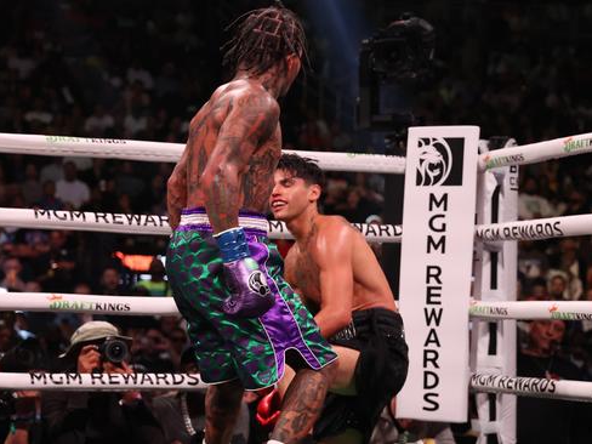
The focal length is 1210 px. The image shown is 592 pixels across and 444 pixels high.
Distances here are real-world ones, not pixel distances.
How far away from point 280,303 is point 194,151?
0.55 meters

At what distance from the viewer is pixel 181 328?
25.4 ft

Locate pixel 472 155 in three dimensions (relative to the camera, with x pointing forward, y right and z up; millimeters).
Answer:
(5138, 749, 281)

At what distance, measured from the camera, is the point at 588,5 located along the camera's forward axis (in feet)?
60.6

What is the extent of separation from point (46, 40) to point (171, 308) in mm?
10395

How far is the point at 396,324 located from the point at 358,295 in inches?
7.3

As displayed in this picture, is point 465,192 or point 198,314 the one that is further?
point 465,192

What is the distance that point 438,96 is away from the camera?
15.3 m

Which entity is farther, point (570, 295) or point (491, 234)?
point (570, 295)

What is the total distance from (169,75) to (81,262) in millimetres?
5633

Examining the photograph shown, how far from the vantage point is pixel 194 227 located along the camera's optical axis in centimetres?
363

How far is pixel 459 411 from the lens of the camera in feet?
16.4

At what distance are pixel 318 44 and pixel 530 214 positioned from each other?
5347 mm

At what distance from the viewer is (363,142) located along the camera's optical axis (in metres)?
13.4

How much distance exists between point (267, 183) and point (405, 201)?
156 centimetres

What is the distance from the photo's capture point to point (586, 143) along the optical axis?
460 cm

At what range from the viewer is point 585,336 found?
29.1 ft

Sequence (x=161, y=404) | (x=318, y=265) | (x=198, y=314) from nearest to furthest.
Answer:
(x=198, y=314) → (x=318, y=265) → (x=161, y=404)

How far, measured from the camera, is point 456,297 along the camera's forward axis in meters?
5.05

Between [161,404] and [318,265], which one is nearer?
[318,265]

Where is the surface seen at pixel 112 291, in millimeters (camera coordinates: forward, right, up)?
(7763, -1173, -445)

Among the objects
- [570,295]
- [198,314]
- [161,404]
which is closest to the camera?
[198,314]

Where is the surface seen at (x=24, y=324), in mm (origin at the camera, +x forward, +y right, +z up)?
(7258, -1616, -611)
